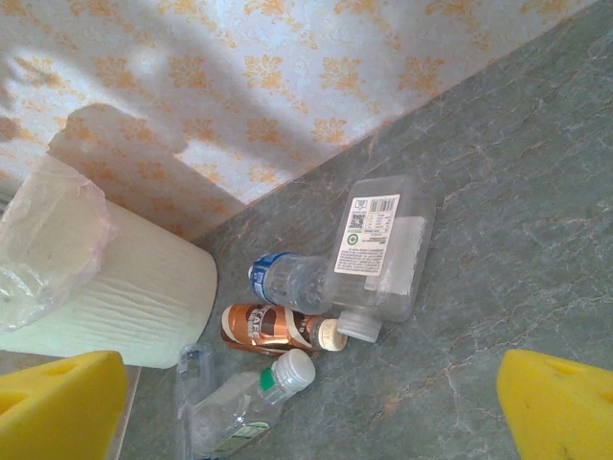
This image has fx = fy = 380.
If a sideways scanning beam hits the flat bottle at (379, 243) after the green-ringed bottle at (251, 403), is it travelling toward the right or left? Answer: Right.
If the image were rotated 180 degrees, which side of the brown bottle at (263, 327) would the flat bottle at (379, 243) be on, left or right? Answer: Left.
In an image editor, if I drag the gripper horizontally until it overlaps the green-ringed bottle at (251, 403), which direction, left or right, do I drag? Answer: Left.
